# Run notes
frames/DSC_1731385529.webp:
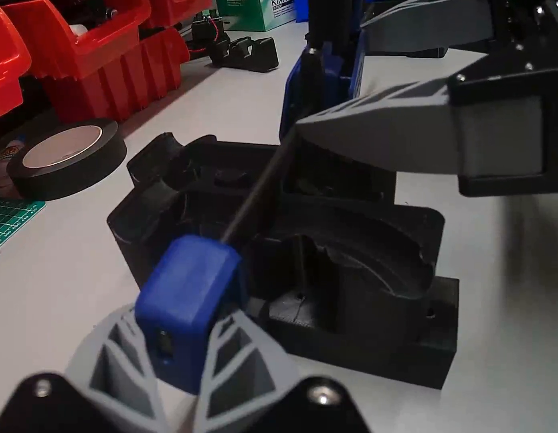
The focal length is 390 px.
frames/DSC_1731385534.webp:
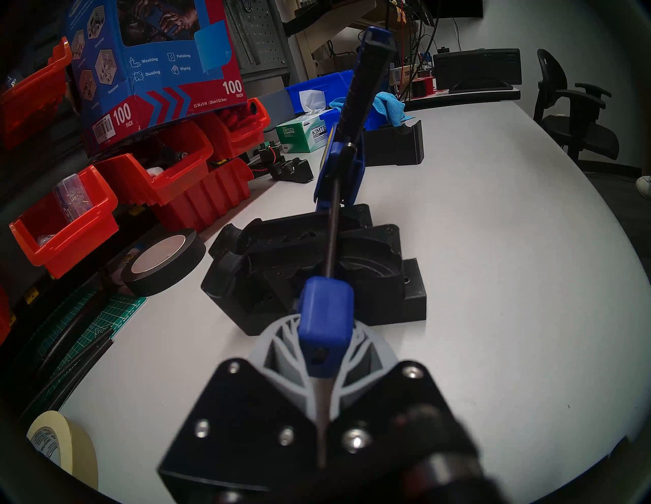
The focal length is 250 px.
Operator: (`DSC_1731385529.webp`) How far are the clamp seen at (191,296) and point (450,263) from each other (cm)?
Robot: ~14 cm.
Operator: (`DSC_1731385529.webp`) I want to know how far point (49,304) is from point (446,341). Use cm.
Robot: ~19 cm.
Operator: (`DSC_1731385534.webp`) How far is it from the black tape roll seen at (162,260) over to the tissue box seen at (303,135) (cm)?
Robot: ~44 cm.
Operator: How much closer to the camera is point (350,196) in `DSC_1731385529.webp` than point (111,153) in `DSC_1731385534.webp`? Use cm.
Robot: 11 cm.
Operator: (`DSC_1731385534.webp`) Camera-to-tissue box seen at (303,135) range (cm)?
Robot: ~58 cm.
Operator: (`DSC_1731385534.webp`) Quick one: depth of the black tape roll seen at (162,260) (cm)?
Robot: ~28 cm.
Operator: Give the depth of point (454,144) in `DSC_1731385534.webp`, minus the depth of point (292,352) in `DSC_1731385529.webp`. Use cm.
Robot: 24 cm.
